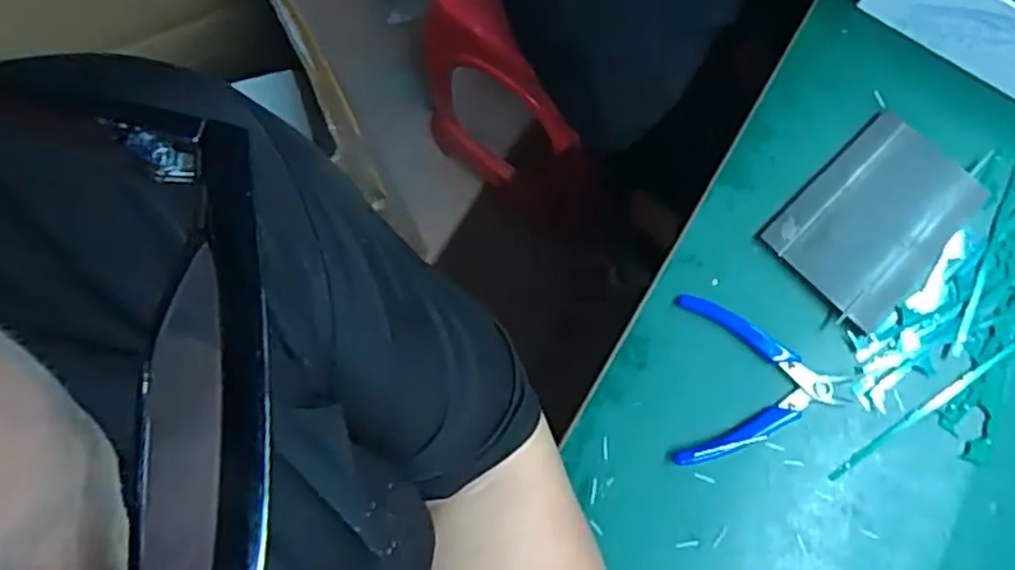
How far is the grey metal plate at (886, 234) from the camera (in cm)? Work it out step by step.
Edge pixels: (944, 153), (813, 289)
Real size across the view ≈ 13.9 cm
Size in pixels = √((944 - 813)² + (289 - 153)²) = 189 px
Focal length ≈ 720 px
Distance = focal length × real size / size in pixels = 720 × 13.9 / 189 = 53.0 cm
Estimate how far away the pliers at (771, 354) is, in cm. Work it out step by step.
Edge pixels: (668, 458), (848, 379)
Real size across the view ≈ 13.3 cm
Size in pixels = √((848 - 668)² + (458 - 379)²) = 197 px
Distance = focal length × real size / size in pixels = 720 × 13.3 / 197 = 48.6 cm
